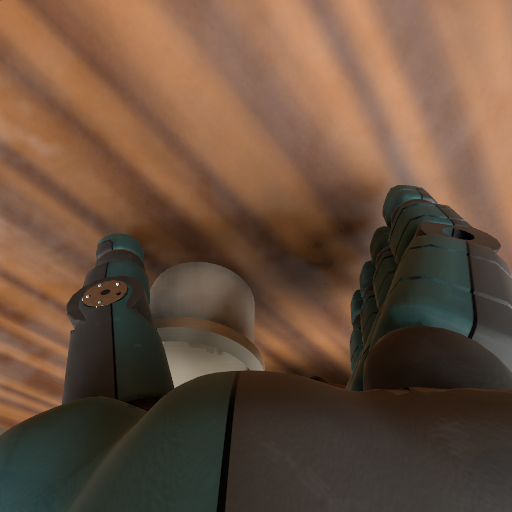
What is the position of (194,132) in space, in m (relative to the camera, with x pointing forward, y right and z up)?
(0.153, -0.040, 0.079)

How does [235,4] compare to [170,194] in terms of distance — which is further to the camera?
[170,194]

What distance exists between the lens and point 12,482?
1.36 inches

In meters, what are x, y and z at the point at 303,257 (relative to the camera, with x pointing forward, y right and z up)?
(0.203, 0.041, -0.001)

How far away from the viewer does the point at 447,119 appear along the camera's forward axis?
5.87 inches

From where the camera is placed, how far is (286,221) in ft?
0.609

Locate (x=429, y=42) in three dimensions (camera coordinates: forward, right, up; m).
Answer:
(0.130, 0.095, 0.117)

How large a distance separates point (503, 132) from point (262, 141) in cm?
15.5

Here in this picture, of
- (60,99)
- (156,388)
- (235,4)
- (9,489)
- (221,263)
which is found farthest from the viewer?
(221,263)

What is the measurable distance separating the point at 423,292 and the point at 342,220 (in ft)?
0.451

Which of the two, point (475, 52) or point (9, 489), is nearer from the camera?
point (9, 489)

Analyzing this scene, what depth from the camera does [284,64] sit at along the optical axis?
0.135 meters

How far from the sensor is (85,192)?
173 millimetres

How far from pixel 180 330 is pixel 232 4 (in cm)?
17.6

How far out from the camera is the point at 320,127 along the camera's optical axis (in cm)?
15.1

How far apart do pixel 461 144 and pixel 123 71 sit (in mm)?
215

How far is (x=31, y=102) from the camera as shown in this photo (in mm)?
144

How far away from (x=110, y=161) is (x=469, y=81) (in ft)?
0.749

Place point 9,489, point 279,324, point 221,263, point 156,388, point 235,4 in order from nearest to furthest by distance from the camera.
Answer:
point 9,489, point 156,388, point 235,4, point 221,263, point 279,324

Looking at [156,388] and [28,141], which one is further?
[28,141]

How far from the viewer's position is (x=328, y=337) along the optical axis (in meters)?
0.258

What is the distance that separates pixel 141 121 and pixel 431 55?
173 millimetres

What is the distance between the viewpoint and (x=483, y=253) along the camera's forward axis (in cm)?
7.2
